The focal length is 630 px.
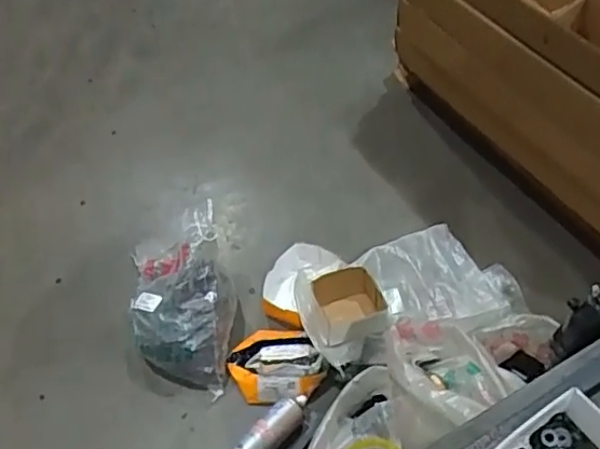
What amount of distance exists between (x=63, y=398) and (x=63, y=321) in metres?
0.19

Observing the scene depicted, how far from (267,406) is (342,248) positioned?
50.0 cm

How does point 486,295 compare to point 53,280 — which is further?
point 53,280

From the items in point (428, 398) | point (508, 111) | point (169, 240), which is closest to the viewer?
point (428, 398)

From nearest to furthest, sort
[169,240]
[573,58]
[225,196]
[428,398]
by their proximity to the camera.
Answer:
[428,398], [573,58], [169,240], [225,196]

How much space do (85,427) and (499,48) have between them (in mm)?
1343

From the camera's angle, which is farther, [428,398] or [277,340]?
[277,340]

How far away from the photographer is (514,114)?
73.56 inches

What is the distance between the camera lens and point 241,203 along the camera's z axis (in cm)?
165.7

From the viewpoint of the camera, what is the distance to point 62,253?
1541mm

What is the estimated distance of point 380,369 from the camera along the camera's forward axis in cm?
123.1

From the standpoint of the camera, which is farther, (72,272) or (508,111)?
(508,111)

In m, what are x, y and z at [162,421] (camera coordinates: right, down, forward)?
(-0.286, 0.409, 1.315)

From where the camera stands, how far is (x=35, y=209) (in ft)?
5.09

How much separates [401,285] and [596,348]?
0.75 metres

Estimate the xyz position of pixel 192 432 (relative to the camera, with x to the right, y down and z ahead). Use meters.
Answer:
(-0.220, 0.426, 1.300)

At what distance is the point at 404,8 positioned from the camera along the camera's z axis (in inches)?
65.95

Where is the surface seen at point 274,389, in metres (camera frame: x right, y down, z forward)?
(-0.052, 0.339, 1.306)

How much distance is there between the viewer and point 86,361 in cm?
141.3

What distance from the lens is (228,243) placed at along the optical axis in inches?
62.29

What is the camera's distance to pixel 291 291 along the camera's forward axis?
1424 millimetres

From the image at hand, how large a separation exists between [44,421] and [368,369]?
68.9 cm

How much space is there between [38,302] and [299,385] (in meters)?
0.66
